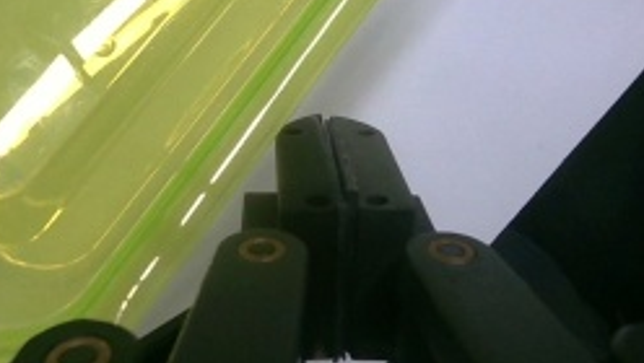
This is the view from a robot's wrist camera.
- between the spot at pixel <375, 206> and the spot at pixel <151, 159> which is further from camera
- I think the spot at pixel <151, 159>.
- How much distance lies between the spot at pixel <286, 159> and the spot at pixel <107, 359>, point to point in m?
- Approximately 0.048 metres.
- Would you say the spot at pixel <110, 224> sits under 0.3 metres away from the camera? True or false?
- True
- Estimate how far from the lens the spot at pixel <107, 359> is. [m]
- About 0.060 metres.
- Estimate depth: the spot at pixel <458, 32>. [m]
- Estimated at 0.161 metres.
- How far does the spot at pixel <110, 224> sit from the spot at pixel <510, 32> in m?
- Looks like 0.122 metres.
- the depth at the spot at pixel <286, 159> in m?
- I'd say 0.099 metres.
